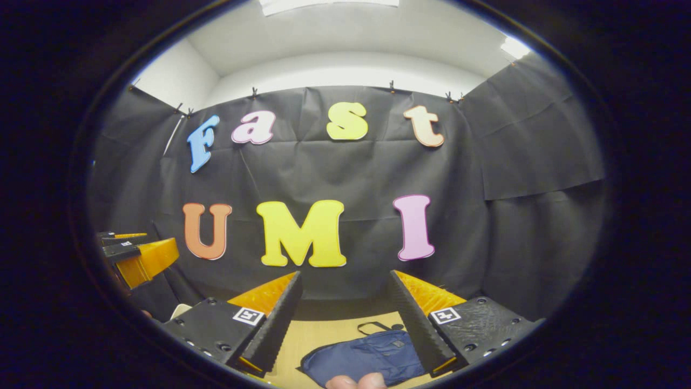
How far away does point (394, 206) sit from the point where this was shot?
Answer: 695 mm
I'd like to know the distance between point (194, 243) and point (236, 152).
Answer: 565 mm
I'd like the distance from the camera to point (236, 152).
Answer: 709 mm
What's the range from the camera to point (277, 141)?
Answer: 733 mm
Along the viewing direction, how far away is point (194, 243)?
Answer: 644 mm
